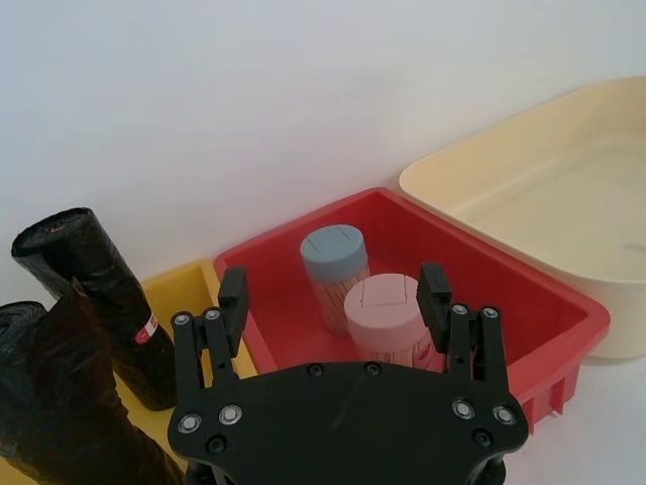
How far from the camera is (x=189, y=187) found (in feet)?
1.18

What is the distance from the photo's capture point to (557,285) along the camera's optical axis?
0.797 feet

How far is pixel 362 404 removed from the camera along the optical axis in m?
0.12

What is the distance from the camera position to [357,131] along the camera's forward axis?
42.2cm

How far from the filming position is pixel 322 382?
0.433 ft

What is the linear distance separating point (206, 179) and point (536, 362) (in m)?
0.29

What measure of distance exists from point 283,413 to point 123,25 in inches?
12.72

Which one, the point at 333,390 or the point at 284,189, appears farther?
the point at 284,189

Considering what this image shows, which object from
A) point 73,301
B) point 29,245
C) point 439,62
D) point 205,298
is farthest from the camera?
point 439,62

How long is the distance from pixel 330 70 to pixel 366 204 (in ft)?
0.45

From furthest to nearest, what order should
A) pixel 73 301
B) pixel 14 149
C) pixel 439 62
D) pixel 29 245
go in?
pixel 439 62 → pixel 14 149 → pixel 29 245 → pixel 73 301

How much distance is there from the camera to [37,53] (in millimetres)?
290

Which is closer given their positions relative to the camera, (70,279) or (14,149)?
(70,279)

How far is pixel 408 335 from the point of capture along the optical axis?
0.740ft

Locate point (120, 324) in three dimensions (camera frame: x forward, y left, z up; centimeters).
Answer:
(24.9, 12.9, -5.6)

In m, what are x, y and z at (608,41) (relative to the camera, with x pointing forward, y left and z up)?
(0.523, -0.376, 0.258)

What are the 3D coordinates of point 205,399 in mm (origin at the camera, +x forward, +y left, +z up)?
(127, 38, -52)

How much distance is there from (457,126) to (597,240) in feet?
0.65

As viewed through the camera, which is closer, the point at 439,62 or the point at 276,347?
the point at 276,347

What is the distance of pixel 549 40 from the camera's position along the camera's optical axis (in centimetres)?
49.2

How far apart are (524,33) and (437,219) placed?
302 millimetres

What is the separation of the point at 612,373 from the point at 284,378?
236 mm

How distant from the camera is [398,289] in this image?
0.25 m
